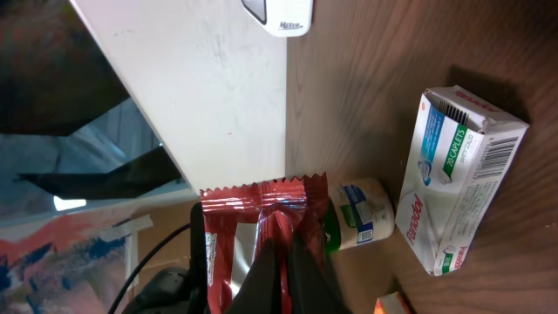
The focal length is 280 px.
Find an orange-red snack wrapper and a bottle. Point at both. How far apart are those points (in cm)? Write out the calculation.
Orange-red snack wrapper: at (241, 217), depth ≈ 10.7 cm
Bottle: at (359, 216), depth ≈ 27.4 cm
Gap across the image ≈ 10.1 cm
Depth gap = 27.4 - 10.7 = 16.7 cm
Distance = sqrt(gap across the image^2 + depth gap^2) = sqrt(10.1^2 + 16.7^2) = 19.5 cm
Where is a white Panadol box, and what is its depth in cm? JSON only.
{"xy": [467, 135], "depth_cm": 13.8}
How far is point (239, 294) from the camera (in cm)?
6.2
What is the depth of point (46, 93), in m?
0.615
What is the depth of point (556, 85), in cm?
11.9
